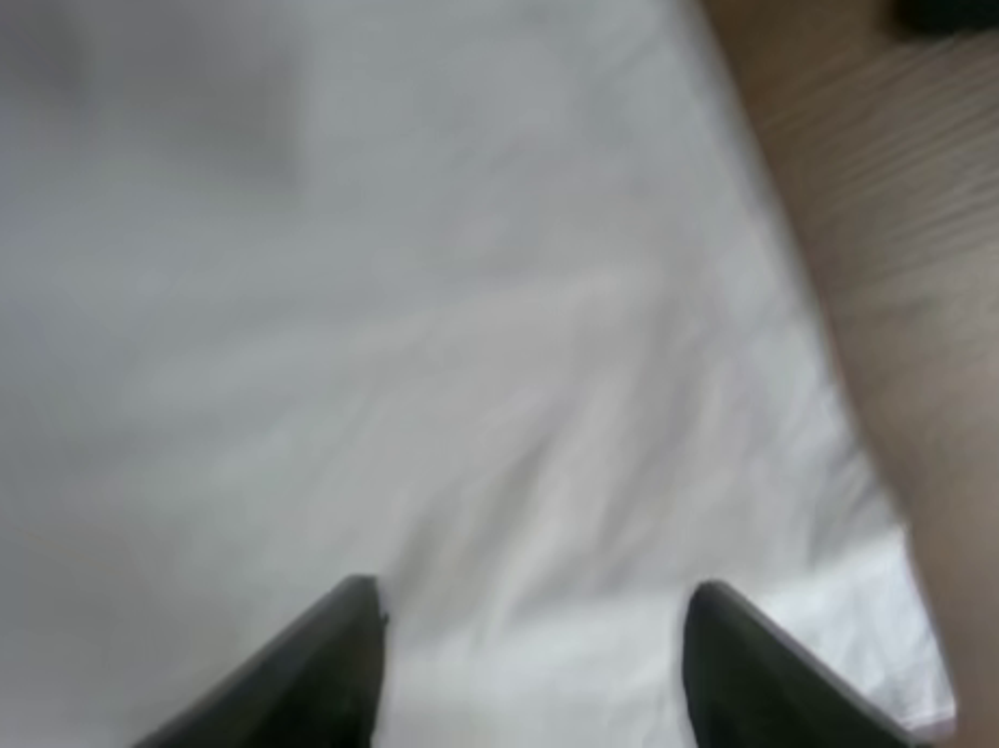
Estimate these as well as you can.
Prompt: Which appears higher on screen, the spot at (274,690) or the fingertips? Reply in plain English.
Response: The fingertips are higher in the camera image.

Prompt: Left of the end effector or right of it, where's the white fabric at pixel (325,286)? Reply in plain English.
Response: To center on the white fabric, the arm must translate left.

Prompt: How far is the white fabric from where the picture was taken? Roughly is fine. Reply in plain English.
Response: The distance from the camera to the white fabric is 0.18 metres.

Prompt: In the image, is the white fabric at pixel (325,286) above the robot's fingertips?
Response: Yes.

